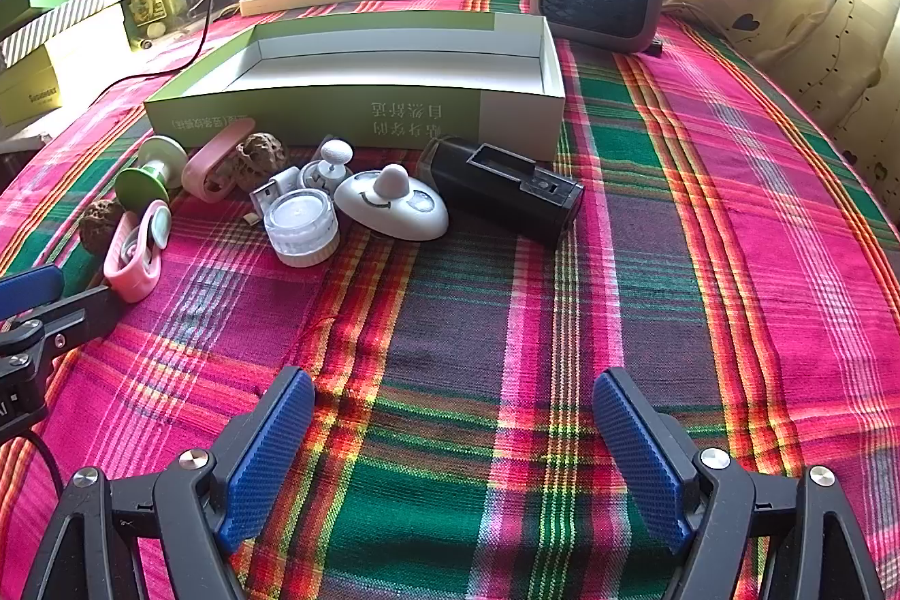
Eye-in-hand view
Would the left-right distance between the walnut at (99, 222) and the black battery at (500, 185) start shrinking if the walnut rolled toward the right of the picture?
[1] no
[2] yes
[2]
In a horizontally flipped copy of this photo, is the black battery at (500, 185) to the left or right of the walnut?
[1] left
[2] right
[1]
